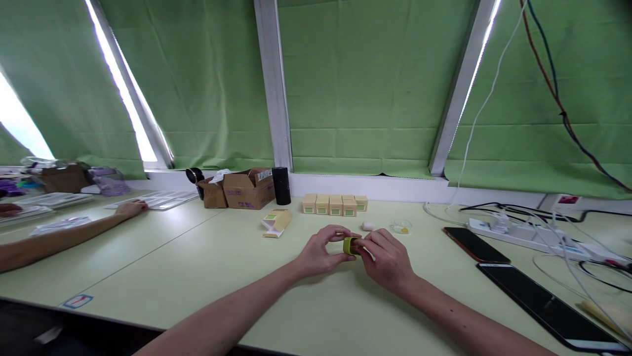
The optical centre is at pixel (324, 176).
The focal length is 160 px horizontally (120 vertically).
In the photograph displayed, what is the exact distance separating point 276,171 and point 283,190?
12.0 cm

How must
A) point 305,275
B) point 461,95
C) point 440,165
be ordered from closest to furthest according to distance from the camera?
point 305,275 → point 461,95 → point 440,165

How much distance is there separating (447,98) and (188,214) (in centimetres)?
123.5

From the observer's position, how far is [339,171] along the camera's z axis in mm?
829

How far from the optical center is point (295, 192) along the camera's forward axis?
797mm

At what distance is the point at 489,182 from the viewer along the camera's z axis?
693 mm

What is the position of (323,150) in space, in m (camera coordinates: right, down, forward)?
(-0.006, -0.180, 0.821)

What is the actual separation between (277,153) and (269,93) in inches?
13.65

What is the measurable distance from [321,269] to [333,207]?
32.4cm

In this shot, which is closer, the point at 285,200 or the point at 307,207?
the point at 307,207

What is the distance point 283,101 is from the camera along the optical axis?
0.707m

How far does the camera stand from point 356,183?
0.735 m

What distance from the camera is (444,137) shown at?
27.39 inches

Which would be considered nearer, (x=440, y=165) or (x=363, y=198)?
(x=363, y=198)

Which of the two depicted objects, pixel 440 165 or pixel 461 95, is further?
pixel 440 165

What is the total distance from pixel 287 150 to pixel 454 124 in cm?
75.2

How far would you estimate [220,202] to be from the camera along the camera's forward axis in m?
0.679

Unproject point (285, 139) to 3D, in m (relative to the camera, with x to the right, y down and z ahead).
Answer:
(-0.193, -0.239, 0.768)

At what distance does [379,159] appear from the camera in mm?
808

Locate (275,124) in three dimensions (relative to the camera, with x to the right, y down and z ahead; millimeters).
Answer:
(-233, -326, 742)

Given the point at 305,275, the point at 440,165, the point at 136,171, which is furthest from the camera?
the point at 136,171

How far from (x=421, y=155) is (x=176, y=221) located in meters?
1.138

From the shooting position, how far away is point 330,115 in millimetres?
735
